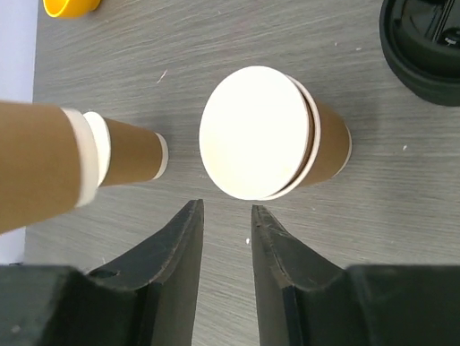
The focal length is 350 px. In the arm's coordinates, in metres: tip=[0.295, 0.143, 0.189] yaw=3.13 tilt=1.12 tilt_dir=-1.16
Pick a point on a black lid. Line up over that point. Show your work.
Black lid: pixel (448, 18)
Going straight down, the gripper lands at: (369, 208)
Gap right in the image ≈ 0.071 m
Gap up in the image ≈ 0.106 m
Image right, in the arm's axes = (cos(yaw), sin(yaw)) = (cos(3.13), sin(3.13)) = (-1.000, 0.012)
Image up, in the arm's axes = (-sin(yaw), cos(yaw)) = (-0.012, -1.000)
Move = gap right × image right + gap up × image up = 0.071 × (-1.000, 0.012) + 0.106 × (-0.012, -1.000) = (-0.072, -0.105) m
New position = tip + move = (0.295, 0.143) + (-0.072, -0.105) = (0.223, 0.038) m
Length of the move = √((-0.072)² + (-0.105)²) = 0.127 m
Lined up before the move (within 0.02 m)? 0.127 ≥ 0.02, so no
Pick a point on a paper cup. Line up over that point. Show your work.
Paper cup: pixel (138, 153)
Going straight down, the gripper lands at: (369, 208)
Gap right in the image ≈ -0.239 m
Gap up in the image ≈ 0.058 m
Image right, in the arm's axes = (cos(yaw), sin(yaw)) = (cos(3.13), sin(3.13)) = (-1.000, 0.012)
Image up, in the arm's axes = (-sin(yaw), cos(yaw)) = (-0.012, -1.000)
Move = gap right × image right + gap up × image up = -0.239 × (-1.000, 0.012) + 0.058 × (-0.012, -1.000) = (0.238, -0.061) m
New position = tip + move = (0.295, 0.143) + (0.238, -0.061) = (0.533, 0.082) m
Length of the move = √(0.238² + (-0.061)²) = 0.246 m
Lined up before the move (within 0.02 m)? 0.246 ≥ 0.02, so no
